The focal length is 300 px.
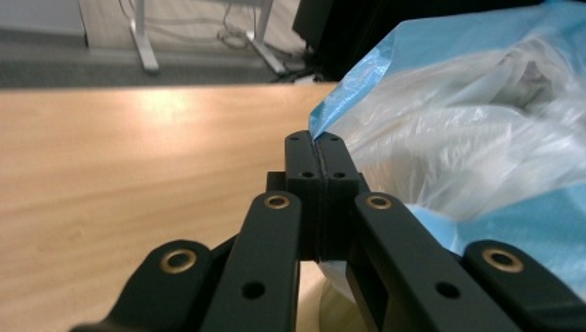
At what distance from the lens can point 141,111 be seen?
364 millimetres

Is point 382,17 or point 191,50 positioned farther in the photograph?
point 191,50

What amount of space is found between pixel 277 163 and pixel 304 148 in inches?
10.46

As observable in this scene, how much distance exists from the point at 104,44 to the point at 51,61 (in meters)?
0.282

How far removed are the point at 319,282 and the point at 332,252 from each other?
20.2cm

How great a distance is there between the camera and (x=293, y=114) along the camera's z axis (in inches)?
18.38

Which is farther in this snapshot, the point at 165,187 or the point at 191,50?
the point at 191,50

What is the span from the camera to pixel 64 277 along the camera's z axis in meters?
0.218

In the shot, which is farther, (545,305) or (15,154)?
(15,154)

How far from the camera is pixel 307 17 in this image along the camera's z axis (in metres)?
1.903

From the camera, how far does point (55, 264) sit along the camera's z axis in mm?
222

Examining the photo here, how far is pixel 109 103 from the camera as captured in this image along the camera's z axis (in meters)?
0.357

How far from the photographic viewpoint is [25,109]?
0.311 m

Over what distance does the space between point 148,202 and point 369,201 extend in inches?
10.10

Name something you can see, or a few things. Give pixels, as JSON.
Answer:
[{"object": "blue hem", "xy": [360, 89]}]

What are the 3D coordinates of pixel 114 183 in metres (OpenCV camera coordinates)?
(-0.170, 0.016, 0.284)

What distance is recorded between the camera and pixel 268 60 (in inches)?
76.28

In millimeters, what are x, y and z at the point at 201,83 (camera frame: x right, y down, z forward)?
(-480, -432, 1568)
